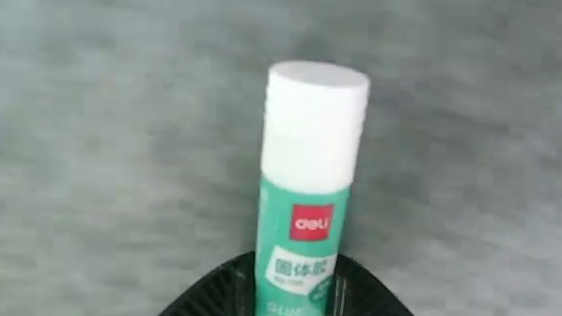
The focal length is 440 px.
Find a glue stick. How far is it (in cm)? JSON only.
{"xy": [316, 100], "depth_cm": 8.3}
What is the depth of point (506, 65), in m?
0.093
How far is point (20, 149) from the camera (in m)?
0.114
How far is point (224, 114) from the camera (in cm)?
10.4
